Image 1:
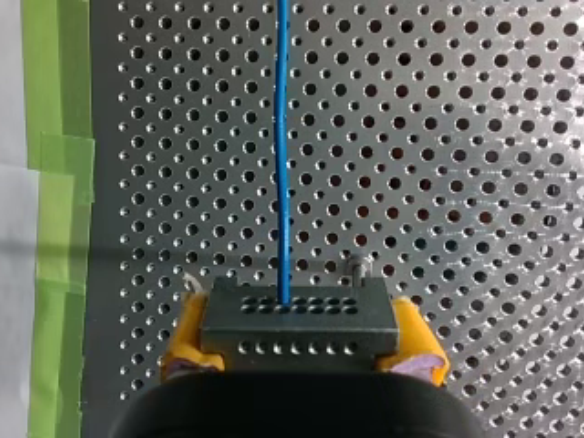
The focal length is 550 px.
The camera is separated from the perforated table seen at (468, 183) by 363 millimetres.
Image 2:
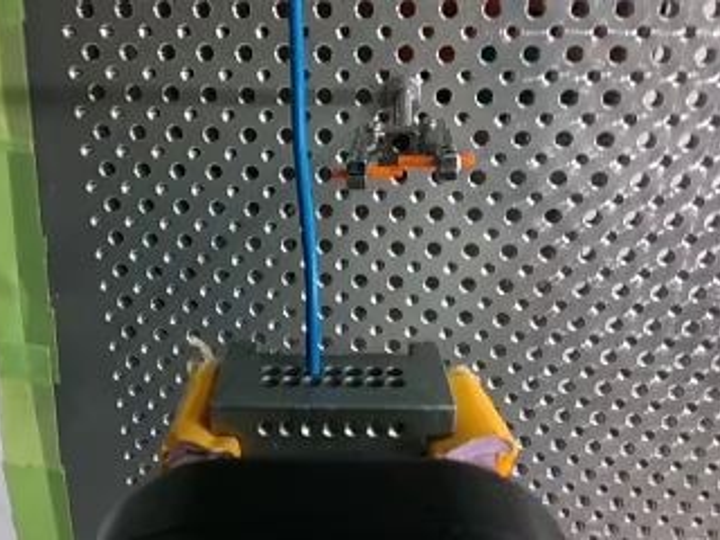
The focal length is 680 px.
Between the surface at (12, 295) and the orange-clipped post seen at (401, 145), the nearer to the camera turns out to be the orange-clipped post seen at (401, 145).
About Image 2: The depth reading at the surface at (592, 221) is 365 millimetres.
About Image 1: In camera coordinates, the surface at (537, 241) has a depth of 362 millimetres.
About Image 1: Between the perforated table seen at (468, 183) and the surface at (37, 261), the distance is 314 millimetres.
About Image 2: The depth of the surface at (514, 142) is 350 millimetres.
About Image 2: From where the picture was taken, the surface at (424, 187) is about 361 millimetres away.
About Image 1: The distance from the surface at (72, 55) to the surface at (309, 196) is 192 millimetres.
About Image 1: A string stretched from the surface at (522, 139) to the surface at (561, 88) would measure 38 millimetres.
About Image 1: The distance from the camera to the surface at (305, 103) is 371 millimetres.
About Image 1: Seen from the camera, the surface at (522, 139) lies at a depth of 355 millimetres.
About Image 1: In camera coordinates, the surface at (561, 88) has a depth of 349 millimetres.
